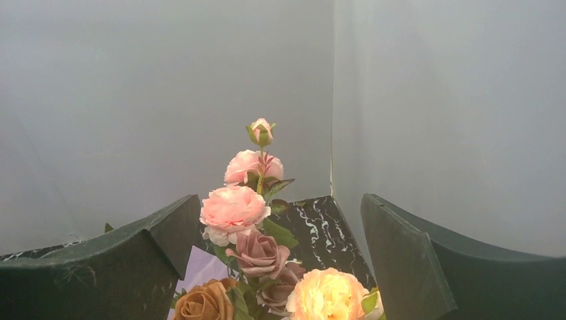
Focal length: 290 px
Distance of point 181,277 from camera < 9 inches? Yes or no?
yes
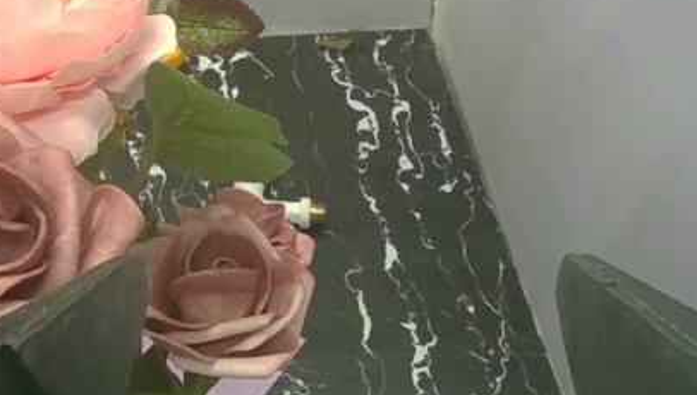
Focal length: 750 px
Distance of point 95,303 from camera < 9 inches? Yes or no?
yes
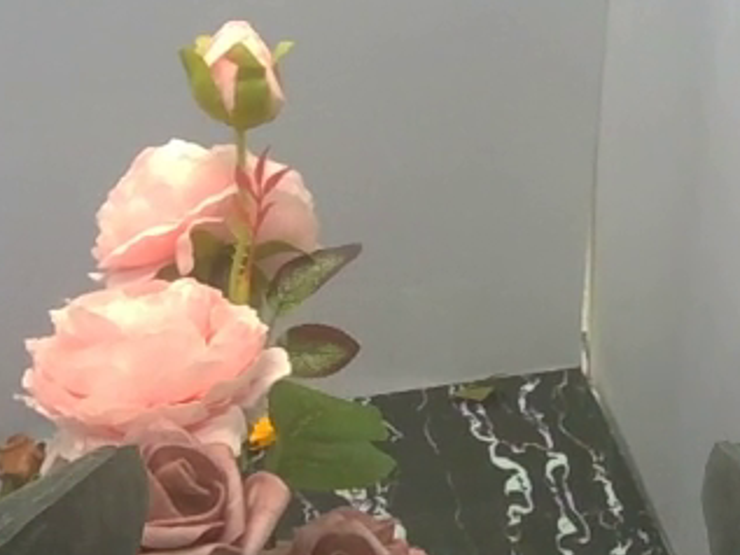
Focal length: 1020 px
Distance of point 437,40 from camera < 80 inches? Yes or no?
yes
